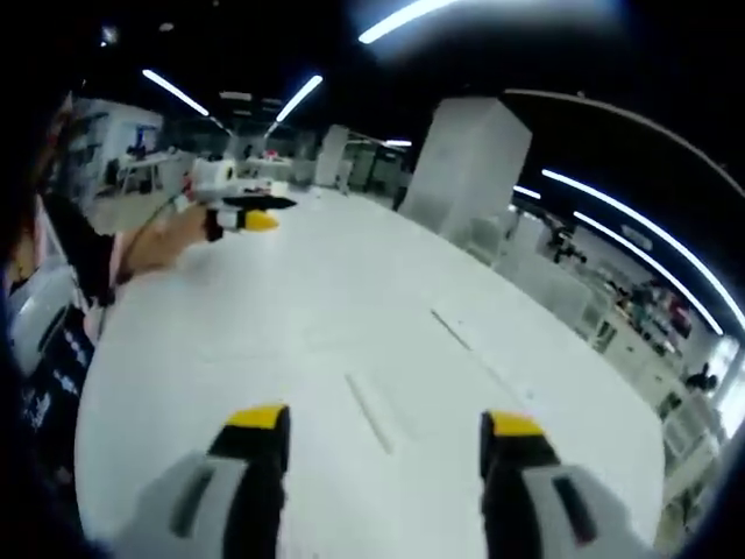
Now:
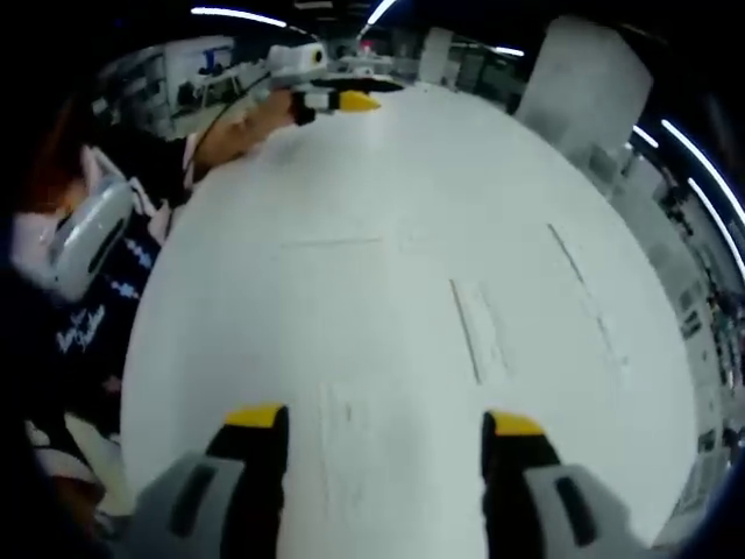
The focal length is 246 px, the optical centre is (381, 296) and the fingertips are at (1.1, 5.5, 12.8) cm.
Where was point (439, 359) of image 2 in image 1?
[348, 439]
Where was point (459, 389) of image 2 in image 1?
[371, 460]
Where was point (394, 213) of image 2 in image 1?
[293, 324]
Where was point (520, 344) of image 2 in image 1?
[418, 414]
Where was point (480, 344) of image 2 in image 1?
[381, 421]
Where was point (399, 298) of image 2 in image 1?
[305, 396]
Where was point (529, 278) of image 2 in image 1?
[416, 360]
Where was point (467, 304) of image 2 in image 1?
[364, 392]
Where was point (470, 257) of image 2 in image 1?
[361, 353]
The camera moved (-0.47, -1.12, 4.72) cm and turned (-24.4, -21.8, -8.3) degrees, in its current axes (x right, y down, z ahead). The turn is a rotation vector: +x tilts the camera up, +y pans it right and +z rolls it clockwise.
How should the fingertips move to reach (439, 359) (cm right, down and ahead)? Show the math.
In image 1: (348, 439)
Lens distortion: too large to triangulate
Depth by eye ≈ 18.2 cm
Right of the camera ≈ 4.5 cm
Down from the camera ≈ 4.9 cm
From the fingertips = (right, down, depth) - fingertips = (4.5, 4.9, 18.2) - (1.1, 5.5, 12.8) = (3.4, -0.6, 5.4) cm
Between the fingers? no
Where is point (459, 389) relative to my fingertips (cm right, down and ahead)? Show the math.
In image 1: (371, 460)
Lens distortion: too large to triangulate
Depth by eye ≈ 17.0 cm
Right of the camera ≈ 5.9 cm
Down from the camera ≈ 7.1 cm
From the fingertips = (right, down, depth) - fingertips = (5.9, 7.1, 17.0) - (1.1, 5.5, 12.8) = (4.8, 1.6, 4.2) cm
Between the fingers? no
